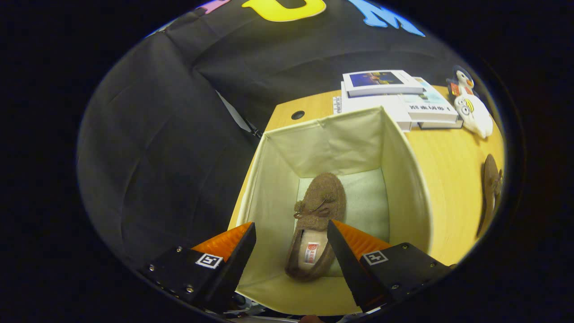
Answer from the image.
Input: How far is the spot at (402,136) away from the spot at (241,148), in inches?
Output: 33.9 in
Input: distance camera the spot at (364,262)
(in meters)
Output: 0.061 m
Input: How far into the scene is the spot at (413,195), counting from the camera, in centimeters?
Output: 10.8 cm
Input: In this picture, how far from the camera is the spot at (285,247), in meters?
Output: 0.232 m
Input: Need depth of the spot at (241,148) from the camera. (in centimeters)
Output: 86.5 cm
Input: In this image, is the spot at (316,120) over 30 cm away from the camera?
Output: no
